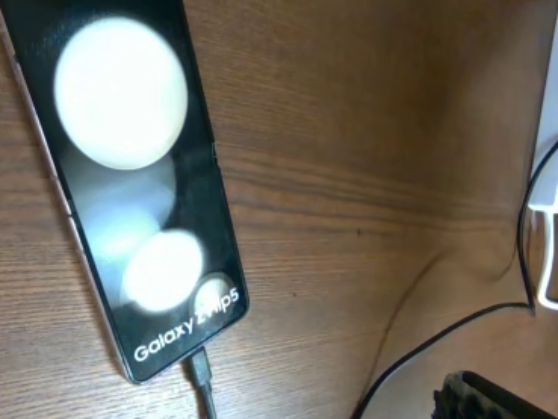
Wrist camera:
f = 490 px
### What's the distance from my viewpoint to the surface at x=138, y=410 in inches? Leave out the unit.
8.3

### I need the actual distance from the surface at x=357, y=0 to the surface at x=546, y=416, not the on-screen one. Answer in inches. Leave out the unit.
10.1

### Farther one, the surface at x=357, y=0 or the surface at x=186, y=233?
surface at x=357, y=0

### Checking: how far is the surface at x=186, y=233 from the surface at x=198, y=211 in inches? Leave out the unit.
0.4

